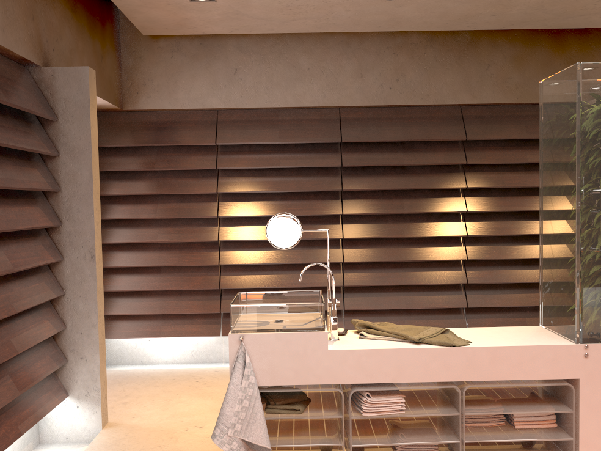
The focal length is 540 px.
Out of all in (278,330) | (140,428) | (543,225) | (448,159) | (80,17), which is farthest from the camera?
(448,159)

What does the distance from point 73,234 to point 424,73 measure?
9.42ft

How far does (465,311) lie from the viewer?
4372 mm

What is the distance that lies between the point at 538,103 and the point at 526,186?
2.28 feet

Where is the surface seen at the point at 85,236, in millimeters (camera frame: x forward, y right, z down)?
(2974, -1177, 62)

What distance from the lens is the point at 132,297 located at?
4342mm

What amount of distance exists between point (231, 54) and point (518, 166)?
2451mm

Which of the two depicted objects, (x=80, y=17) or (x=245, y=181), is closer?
(x=80, y=17)

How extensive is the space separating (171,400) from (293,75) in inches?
101

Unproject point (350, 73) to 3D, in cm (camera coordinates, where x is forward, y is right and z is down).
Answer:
(429, 40, -120)

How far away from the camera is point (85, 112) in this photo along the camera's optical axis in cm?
295

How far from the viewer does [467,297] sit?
4.33 m

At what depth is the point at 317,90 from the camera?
4292 mm

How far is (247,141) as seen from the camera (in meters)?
4.23

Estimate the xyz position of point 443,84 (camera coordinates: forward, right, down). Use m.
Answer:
(4.29, 1.14, -1.12)

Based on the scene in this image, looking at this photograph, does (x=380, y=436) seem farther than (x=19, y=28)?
No

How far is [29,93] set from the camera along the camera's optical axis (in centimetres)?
275

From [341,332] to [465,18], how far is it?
2.48 metres

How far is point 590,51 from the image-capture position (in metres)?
4.29

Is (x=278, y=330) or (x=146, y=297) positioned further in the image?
(x=146, y=297)

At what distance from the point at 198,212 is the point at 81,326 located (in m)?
1.49

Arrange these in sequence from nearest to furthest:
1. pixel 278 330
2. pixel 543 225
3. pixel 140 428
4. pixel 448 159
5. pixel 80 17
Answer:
pixel 278 330 < pixel 543 225 < pixel 140 428 < pixel 80 17 < pixel 448 159

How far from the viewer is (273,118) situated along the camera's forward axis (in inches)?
171
